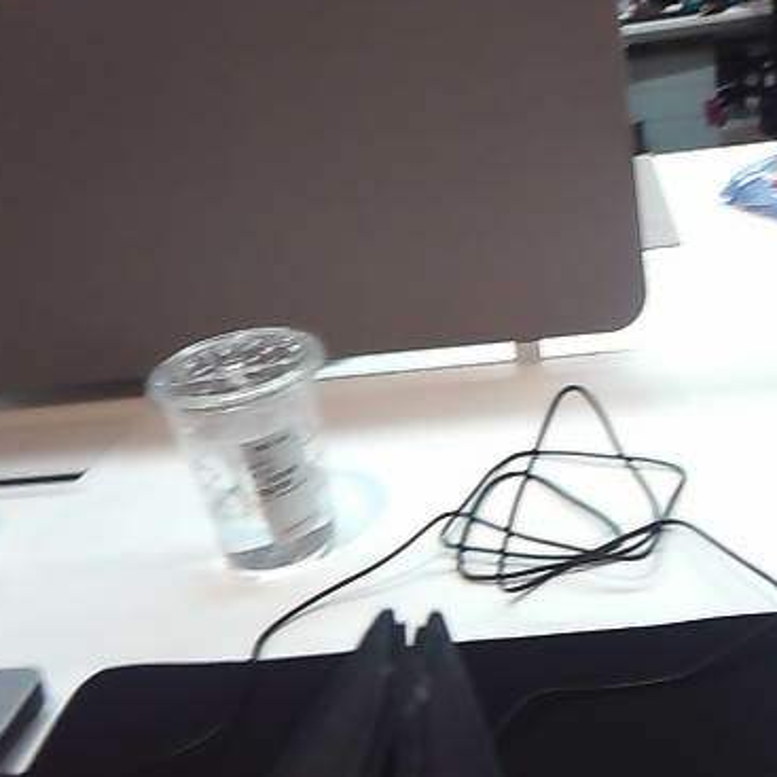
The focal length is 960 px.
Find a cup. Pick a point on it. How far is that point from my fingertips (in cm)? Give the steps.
Where the fingertips would meet: at (415, 653), depth ~ 9.6 cm
Cup: at (236, 392), depth ~ 50.5 cm
Ahead = object depth - fingertip depth = 50.5 - 9.6 = 40.9 cm
Right of the fingertips ~ -13.2 cm
Down from the fingertips ~ 2.3 cm
Straight-line distance = sqrt(ahead**2 + right**2 + down**2) = sqrt(40.9**2 + (-13.2)**2 + 2.3**2) = 43.0 cm
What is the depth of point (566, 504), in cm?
57.9
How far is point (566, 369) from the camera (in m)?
0.762
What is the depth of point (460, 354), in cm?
82.0
